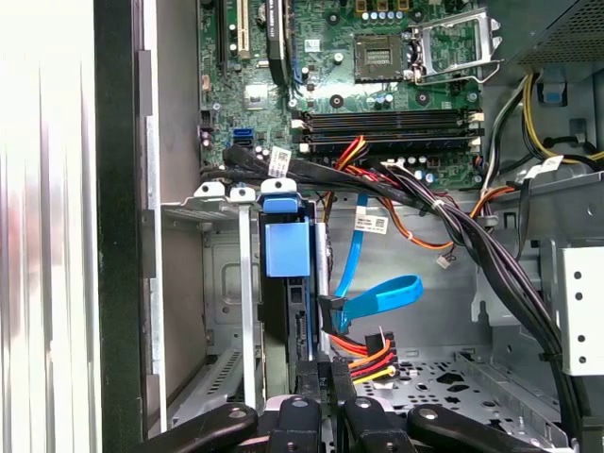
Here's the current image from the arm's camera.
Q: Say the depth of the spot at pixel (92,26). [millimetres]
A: 171 mm
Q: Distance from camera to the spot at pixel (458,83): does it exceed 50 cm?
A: nope
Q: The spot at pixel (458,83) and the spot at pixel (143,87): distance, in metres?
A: 0.259 m
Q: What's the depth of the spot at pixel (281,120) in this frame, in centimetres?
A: 32.7 cm
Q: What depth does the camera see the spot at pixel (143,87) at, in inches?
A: 6.9 in
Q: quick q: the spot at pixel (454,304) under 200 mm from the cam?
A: nope
